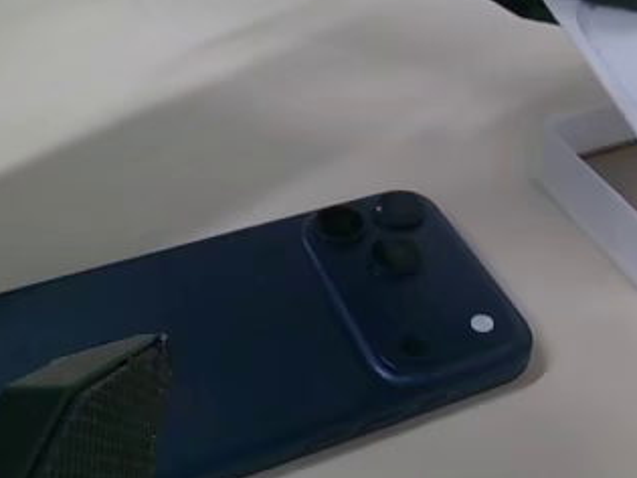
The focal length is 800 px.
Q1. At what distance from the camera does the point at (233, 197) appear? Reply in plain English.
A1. In this image, the depth of the point at (233, 197) is roughly 26.3 centimeters.

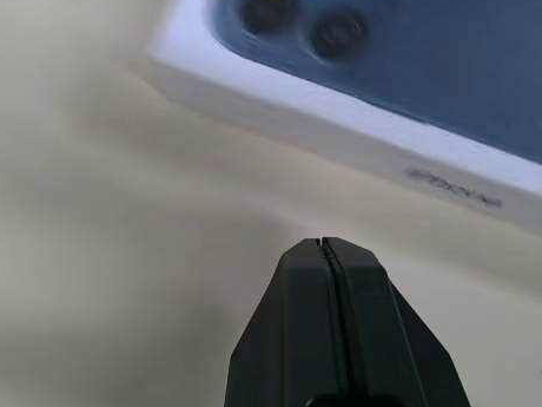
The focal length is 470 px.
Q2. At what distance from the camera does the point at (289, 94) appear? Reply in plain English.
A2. In this image, the depth of the point at (289, 94) is roughly 10.7 centimeters.

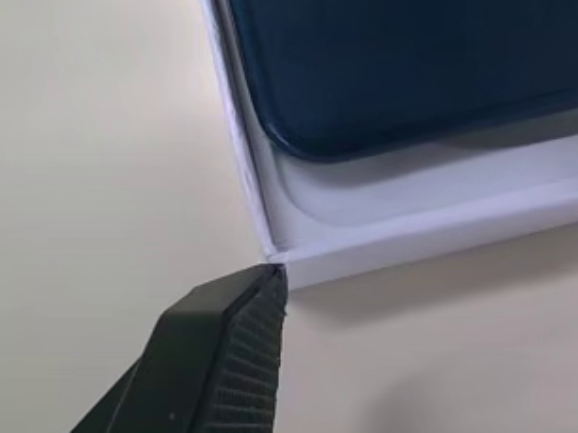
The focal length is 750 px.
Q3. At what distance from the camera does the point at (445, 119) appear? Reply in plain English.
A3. In this image, the depth of the point at (445, 119) is roughly 12.7 centimeters.

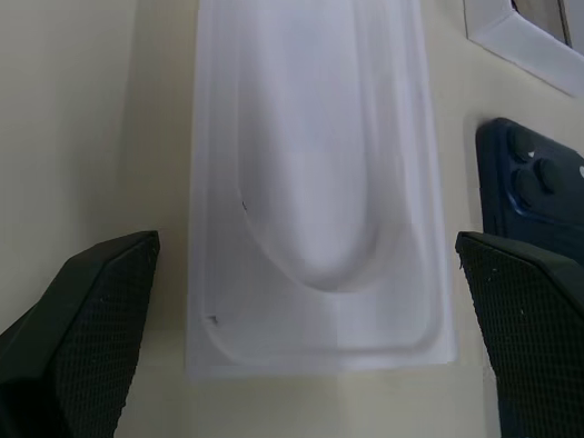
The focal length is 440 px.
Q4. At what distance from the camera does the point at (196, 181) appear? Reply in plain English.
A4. In this image, the depth of the point at (196, 181) is roughly 10.6 centimeters.

